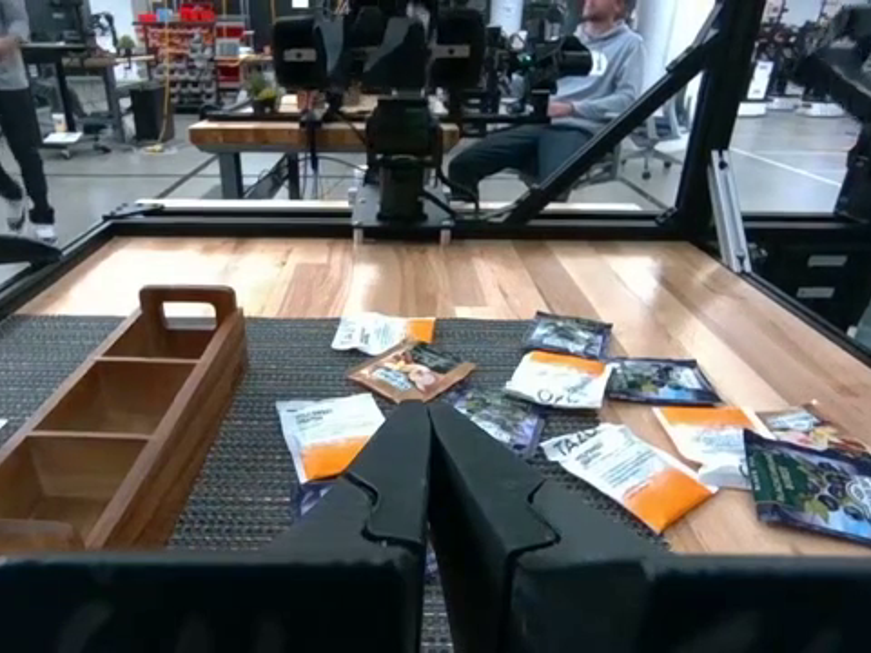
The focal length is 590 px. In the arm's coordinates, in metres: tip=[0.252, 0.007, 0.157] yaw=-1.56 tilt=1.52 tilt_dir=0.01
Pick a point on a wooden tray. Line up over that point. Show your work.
Wooden tray: pixel (80, 488)
Where the gripper would land: below the picture
Error right in the picture ≈ -0.173 m
Error up in the picture ≈ 0.159 m
Picture right, in the arm's axes = (cos(yaw), sin(yaw)) = (cos(-1.56), sin(-1.56)) = (0.011, -1.000)
Picture up, in the arm's axes = (-sin(yaw), cos(yaw)) = (1.000, 0.011)
Move = error right × picture right + error up × picture up = -0.173 × (0.011, -1.000) + 0.159 × (1.000, 0.011) = (0.157, 0.175) m
Target = tip + move = (0.252, 0.007) + (0.157, 0.175) = (0.409, 0.182) m
Distance to move = √(0.157² + 0.175²) = 0.235 m
Lined up before the move (within 0.02 m)? 0.235 ≥ 0.02, so no
